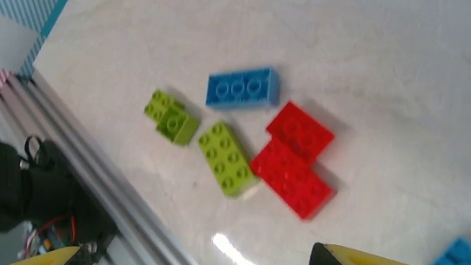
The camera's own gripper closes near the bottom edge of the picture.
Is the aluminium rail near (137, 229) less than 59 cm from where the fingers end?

Yes

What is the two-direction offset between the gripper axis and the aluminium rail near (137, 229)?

Left: 6.3 cm, down: 18.1 cm

